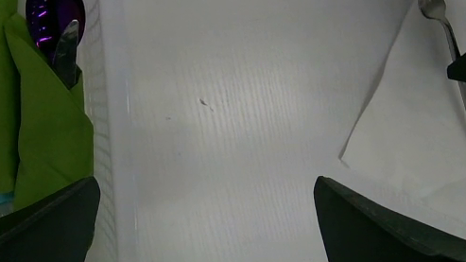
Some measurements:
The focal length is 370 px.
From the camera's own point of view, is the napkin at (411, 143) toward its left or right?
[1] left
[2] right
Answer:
[2]
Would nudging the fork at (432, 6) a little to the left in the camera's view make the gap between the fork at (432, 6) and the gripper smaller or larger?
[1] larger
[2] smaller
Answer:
[2]
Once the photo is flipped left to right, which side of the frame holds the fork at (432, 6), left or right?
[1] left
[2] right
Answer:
[1]
